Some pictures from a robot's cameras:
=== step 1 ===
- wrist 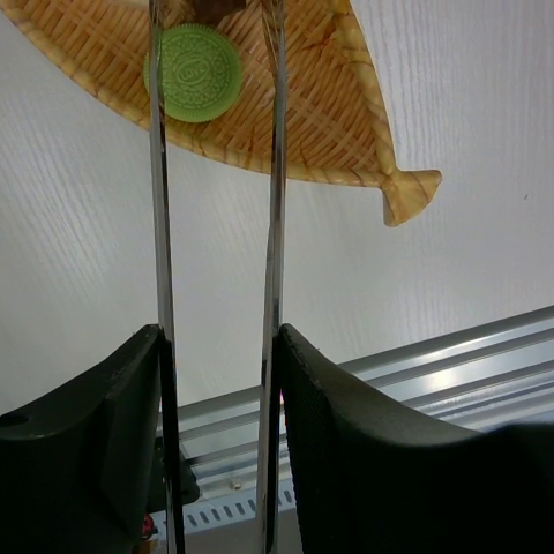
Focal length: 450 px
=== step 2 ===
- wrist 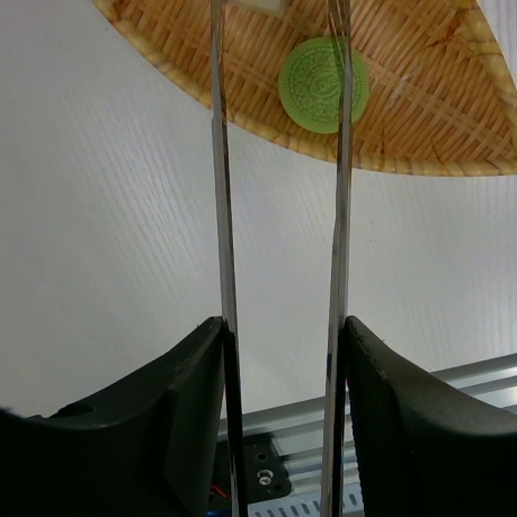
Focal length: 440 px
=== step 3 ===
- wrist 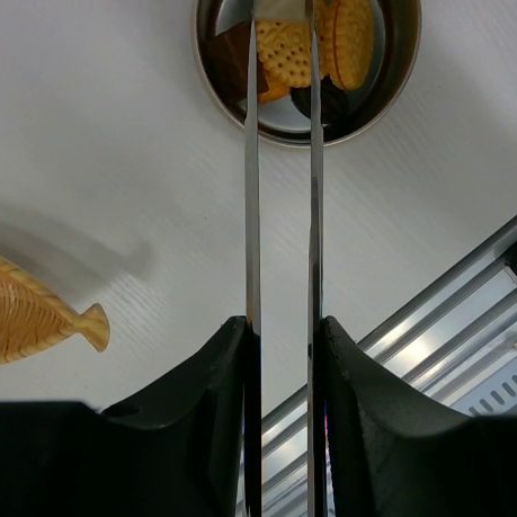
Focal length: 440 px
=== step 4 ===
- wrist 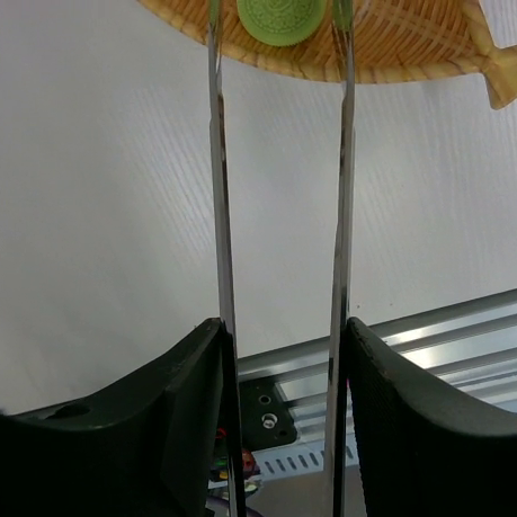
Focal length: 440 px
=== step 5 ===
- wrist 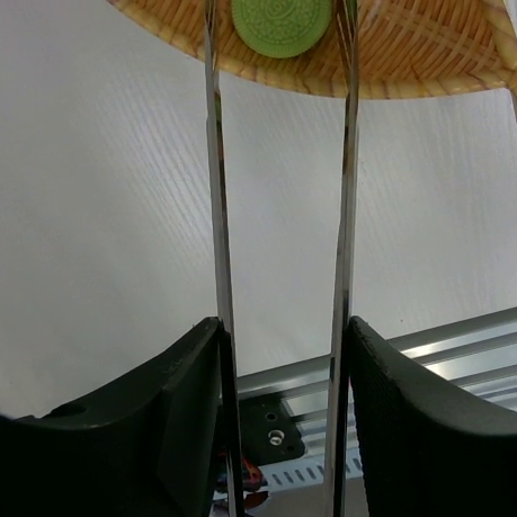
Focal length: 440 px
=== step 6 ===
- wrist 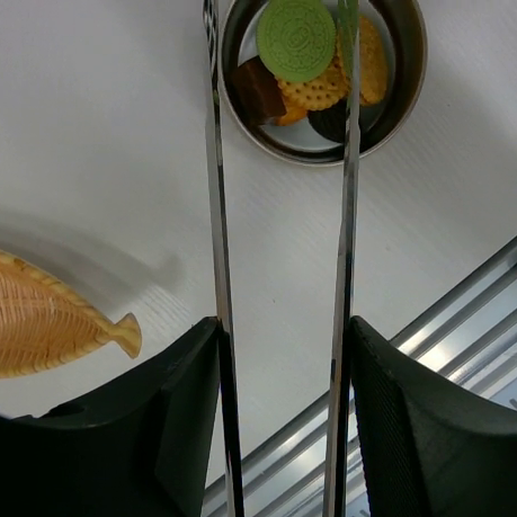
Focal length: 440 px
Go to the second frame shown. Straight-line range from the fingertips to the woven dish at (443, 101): 14.4 cm.
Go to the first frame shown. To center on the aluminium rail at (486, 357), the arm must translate right.
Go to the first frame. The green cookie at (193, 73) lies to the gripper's left.
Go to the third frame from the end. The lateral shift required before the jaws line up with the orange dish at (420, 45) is 6.7 cm right.
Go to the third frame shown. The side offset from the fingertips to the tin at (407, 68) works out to 6.2 cm right.
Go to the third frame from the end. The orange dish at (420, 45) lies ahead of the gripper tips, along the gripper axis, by 14.2 cm.
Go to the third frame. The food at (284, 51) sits 15.3 cm from the gripper's fingertips.
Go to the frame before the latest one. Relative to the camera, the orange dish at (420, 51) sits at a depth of 19.6 cm.
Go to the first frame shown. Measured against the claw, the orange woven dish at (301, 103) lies right.
